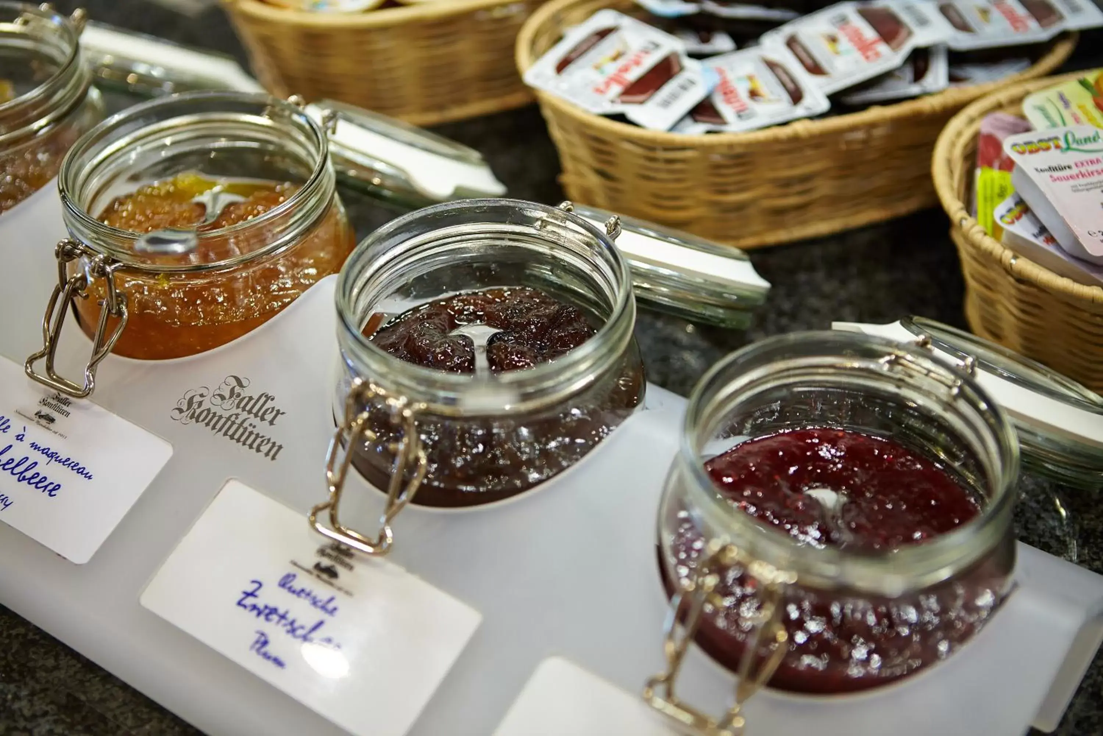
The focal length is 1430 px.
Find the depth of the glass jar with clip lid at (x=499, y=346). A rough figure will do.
43 cm
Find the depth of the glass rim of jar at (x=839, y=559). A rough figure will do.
35 cm
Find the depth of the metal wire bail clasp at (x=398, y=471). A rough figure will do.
39 cm
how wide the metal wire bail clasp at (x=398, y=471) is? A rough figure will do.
3 cm
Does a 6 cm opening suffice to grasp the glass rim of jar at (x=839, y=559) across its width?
no
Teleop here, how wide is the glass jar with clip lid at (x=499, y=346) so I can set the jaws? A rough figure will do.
9 cm
